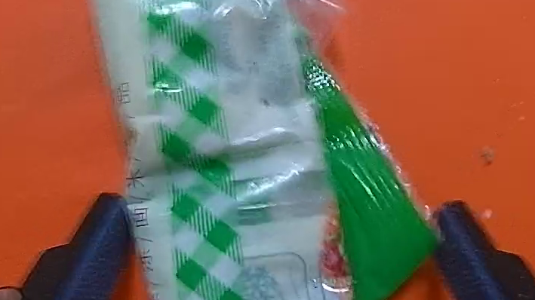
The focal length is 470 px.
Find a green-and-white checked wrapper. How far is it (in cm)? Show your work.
Location: (227, 193)
Edge pixels: (130, 212), (325, 170)
Size in pixels = √((325 − 130)² + (212 − 170)²) = 199 px
Real size ≈ 4.5 cm
Distance = focal length × real size ÷ size in pixels = 470 × 4.5 ÷ 199 = 10.6 cm
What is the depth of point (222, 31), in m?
0.107
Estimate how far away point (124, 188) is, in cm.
11.5
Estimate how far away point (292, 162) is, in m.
0.104
